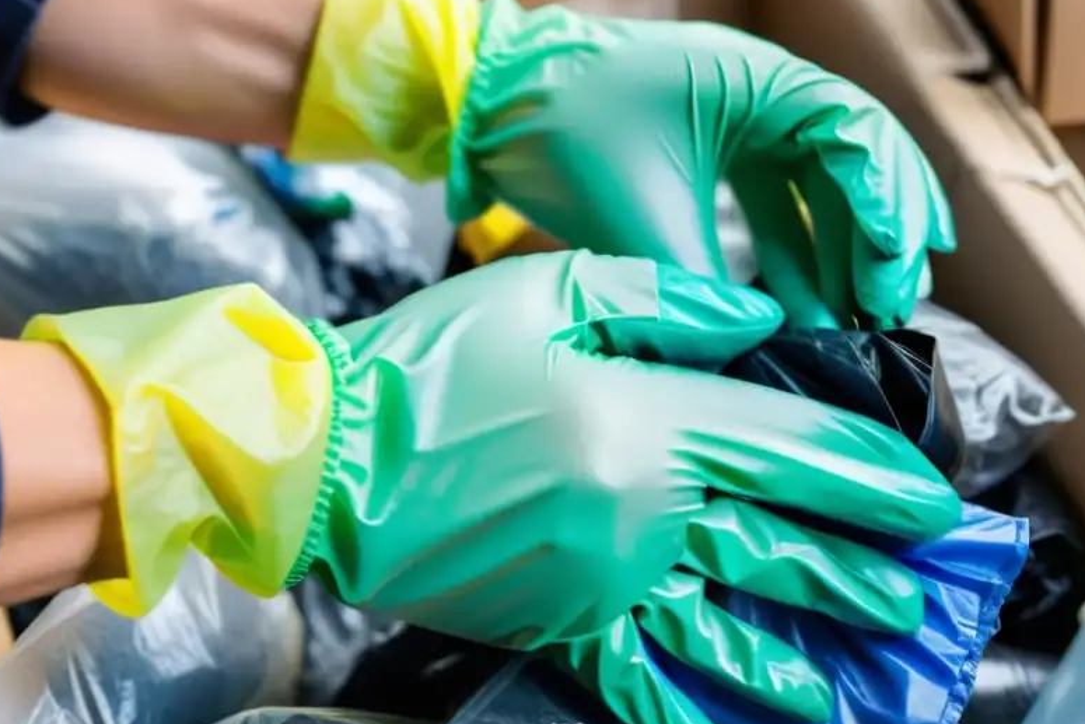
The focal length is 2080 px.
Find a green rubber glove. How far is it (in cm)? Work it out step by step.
Location: (606, 482)
Edge pixels: (338, 402), (916, 580)
Size in the image = √((916 - 338)² + (580 - 402)²) = 605 px
Actual size ≈ 19.6 cm
Distance = focal length · actual size / size in the image = 2080 · 19.6 / 605 = 67.4 cm
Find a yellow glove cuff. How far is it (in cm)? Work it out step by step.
Location: (206, 434)
Edge pixels: (181, 298), (244, 588)
Size in the image = √((244 - 181)² + (588 - 298)²) = 297 px
Actual size ≈ 9.0 cm
Distance = focal length · actual size / size in the image = 2080 · 9.0 / 297 = 63.0 cm
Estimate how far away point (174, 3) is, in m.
0.776
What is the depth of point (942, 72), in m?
0.894
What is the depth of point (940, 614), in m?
0.684
